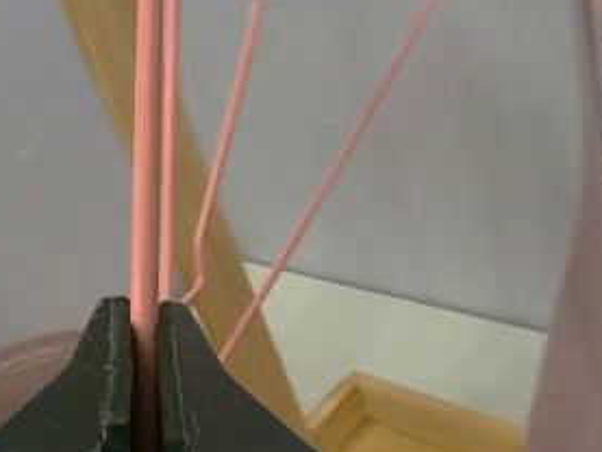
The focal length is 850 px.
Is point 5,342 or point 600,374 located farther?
point 5,342

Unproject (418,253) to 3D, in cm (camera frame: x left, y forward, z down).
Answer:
(-11.8, 92.0, 2.8)

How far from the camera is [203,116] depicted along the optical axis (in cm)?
100.9

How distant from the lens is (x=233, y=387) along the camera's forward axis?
0.339 feet

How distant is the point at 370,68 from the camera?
814mm

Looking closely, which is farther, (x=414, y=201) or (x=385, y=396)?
(x=414, y=201)

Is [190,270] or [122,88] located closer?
[122,88]

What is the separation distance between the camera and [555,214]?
786 mm

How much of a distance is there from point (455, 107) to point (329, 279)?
326 mm

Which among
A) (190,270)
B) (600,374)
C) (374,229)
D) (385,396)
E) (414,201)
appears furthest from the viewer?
(374,229)

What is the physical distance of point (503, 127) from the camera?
76.5 centimetres

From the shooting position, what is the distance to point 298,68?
87.2 centimetres

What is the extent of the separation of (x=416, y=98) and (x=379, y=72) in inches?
1.67

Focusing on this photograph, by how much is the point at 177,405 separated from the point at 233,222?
3.302 ft

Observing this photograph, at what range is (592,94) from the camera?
447 millimetres

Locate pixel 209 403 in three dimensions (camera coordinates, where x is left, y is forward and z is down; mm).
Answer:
(11, 97, 20)

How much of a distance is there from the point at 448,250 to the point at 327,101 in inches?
7.63

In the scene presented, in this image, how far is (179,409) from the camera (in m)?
0.096

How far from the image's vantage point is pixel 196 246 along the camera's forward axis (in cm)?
57.8

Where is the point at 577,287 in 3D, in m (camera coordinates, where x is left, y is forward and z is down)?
(-0.156, 0.522, 0.035)

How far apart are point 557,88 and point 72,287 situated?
0.569 meters

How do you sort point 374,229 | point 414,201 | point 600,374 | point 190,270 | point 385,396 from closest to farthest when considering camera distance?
1. point 600,374
2. point 190,270
3. point 385,396
4. point 414,201
5. point 374,229

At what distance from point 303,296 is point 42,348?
317 millimetres
